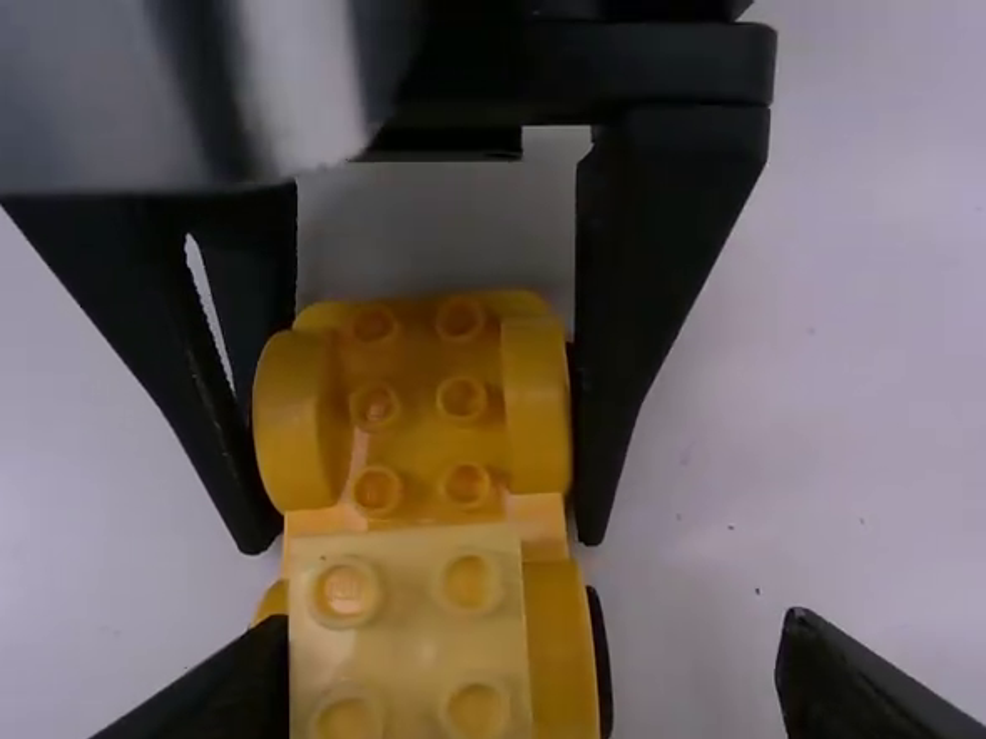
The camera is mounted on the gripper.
To be in line with the rounded yellow block at <303, 433>, the fingertips should slide 3.8 cm to the left.
Horizontally, the yellow plastic block at <410, 681> is offset from the gripper to the left.
The axial distance from the jaws to the rounded yellow block at <303, 433> is 2.2 cm.
